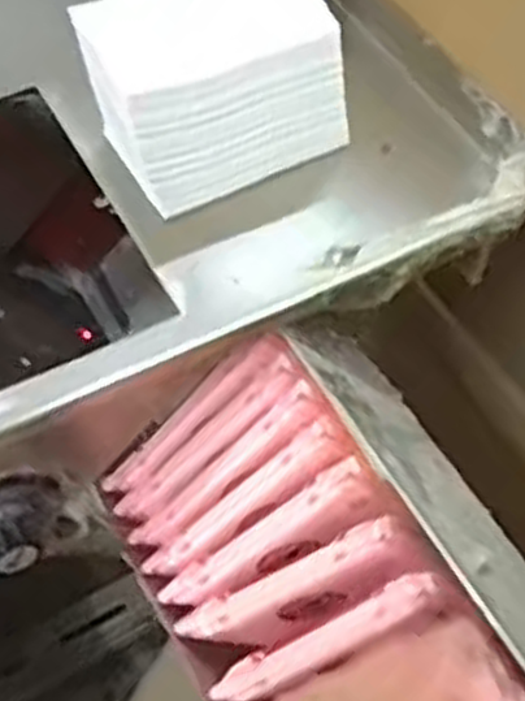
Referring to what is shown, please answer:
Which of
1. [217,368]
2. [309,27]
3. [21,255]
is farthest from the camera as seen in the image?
[21,255]

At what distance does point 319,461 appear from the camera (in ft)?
1.38

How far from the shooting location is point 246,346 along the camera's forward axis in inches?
18.14

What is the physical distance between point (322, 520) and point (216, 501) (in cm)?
5.7

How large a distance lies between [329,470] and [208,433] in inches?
2.81

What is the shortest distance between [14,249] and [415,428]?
26.5cm

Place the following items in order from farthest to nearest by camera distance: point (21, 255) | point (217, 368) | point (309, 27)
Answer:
point (21, 255) > point (217, 368) > point (309, 27)

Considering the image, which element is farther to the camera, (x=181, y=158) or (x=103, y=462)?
(x=103, y=462)

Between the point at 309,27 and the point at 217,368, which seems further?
the point at 217,368

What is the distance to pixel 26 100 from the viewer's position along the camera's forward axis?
519 millimetres

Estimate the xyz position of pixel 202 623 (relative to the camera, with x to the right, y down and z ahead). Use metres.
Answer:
(-0.027, 0.122, 0.438)

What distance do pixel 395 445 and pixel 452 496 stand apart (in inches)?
1.34

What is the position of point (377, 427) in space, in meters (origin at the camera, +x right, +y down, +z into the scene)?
(0.051, 0.034, 0.428)

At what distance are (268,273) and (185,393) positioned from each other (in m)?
0.08

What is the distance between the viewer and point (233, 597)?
0.43 meters

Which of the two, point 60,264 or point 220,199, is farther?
point 60,264

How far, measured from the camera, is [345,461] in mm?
413

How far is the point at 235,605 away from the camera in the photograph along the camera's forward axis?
0.43 meters

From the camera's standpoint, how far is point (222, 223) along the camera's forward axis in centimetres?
47.2

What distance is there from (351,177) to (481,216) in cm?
6.8

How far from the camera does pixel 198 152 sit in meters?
0.44

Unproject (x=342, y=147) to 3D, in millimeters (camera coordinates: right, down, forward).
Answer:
(39, -99, 473)

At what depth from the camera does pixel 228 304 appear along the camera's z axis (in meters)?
0.44
